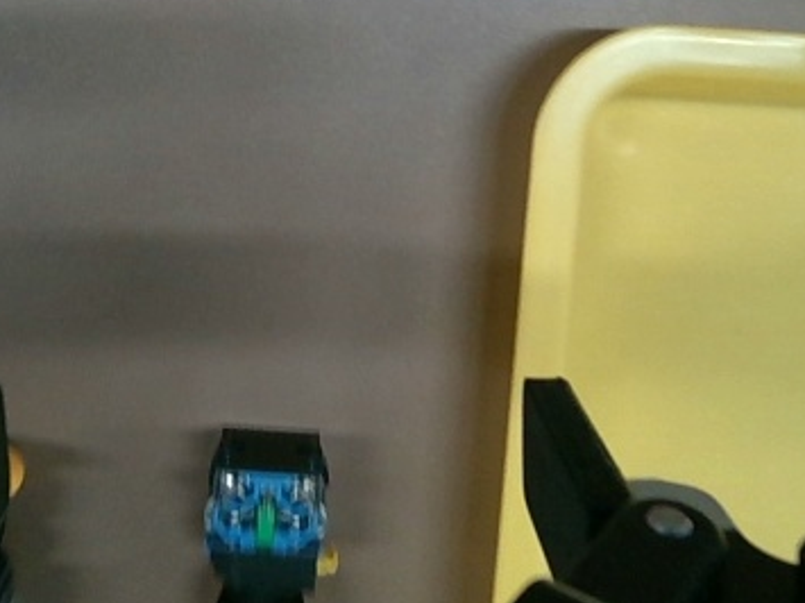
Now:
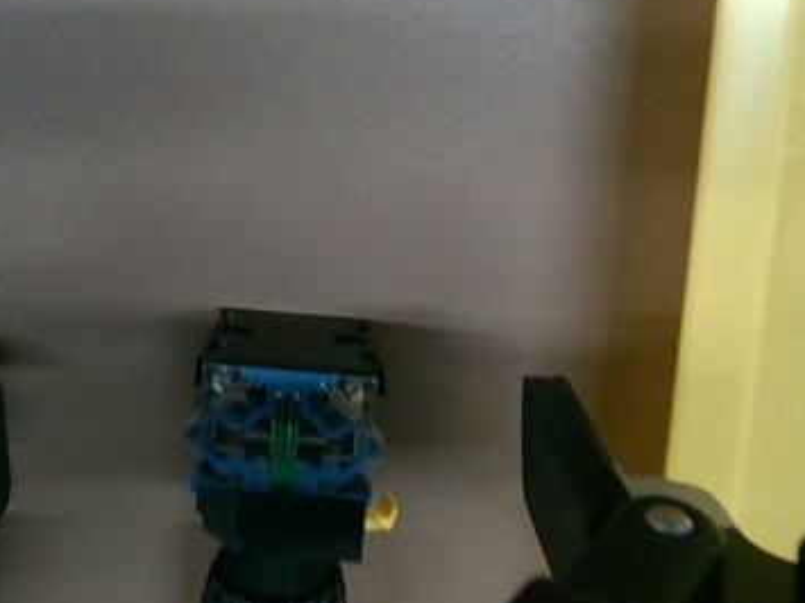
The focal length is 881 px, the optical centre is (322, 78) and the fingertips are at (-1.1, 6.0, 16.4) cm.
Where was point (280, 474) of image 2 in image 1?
[262, 541]
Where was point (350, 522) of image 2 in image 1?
[306, 572]
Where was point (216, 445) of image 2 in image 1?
[223, 523]
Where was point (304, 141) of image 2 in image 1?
[273, 320]
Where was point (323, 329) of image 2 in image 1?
[289, 443]
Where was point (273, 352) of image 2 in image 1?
[258, 460]
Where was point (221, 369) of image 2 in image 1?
[225, 471]
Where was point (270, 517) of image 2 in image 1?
[258, 569]
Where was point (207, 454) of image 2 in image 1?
[217, 528]
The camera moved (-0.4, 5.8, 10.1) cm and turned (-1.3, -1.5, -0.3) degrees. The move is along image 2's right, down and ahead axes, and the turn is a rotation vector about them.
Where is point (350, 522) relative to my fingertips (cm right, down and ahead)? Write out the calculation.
In image 1: (306, 572)
Lens distortion: small
Corrected for the turn = (306, 572) rotated by (1.3, 1.5, 0.3) degrees = (327, 546)
Disparity in y = 546 − 522 = 24 px
Pixels from centre = 546 − 78 = 468 px
Depth = (focal length × move down − pixels from centre × move ahead) ÷ disparity = (881 × 5.8 − 468 × 10.1) ÷ 24 = (5109.8 − 4726.8) ÷ 24 = 383 ÷ 24 = 16.0 cm
Right of the camera = (x − centre x) × depth ÷ focal length = (350 − 322) × 16.0 ÷ 881 = 0.5 cm
Down from the camera = (y − centre y) × depth ÷ focal length = (522 − 78) × 16.0 ÷ 881 = 8.1 cm
Offset = (right, down, depth) − fingertips = (0.5, 8.1, 16.0) − (-1.1, 6.0, 16.4) = (1.6, 2.1, -0.4) cm
Between the fingers? no
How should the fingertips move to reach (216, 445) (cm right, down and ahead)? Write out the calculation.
In image 1: (223, 523)
Lens distortion: small
Corrected for the turn = (223, 523) rotated by (1.3, 1.5, 0.3) degrees = (245, 497)
Disparity in y = 497 − 445 = 52 px
Pixels from centre = 497 − 78 = 419 px
Depth = (focal length × move down − pixels from centre × move ahead) ÷ disparity = (881 × 5.8 − 419 × 10.1) ÷ 52 = (5109.8 − 4231.9) ÷ 52 = 877.9 ÷ 52 = 16.9 cm
Right of the camera = (x − centre x) × depth ÷ focal length = (216 − 322) × 16.9 ÷ 881 = -2.0 cm
Down from the camera = (y − centre y) × depth ÷ focal length = (445 − 78) × 16.9 ÷ 881 = 7.0 cm
Offset = (right, down, depth) − fingertips = (-2.0, 7.0, 16.9) − (-1.1, 6.0, 16.4) = (-0.9, 1.0, 0.5) cm
Between the fingers? maybe
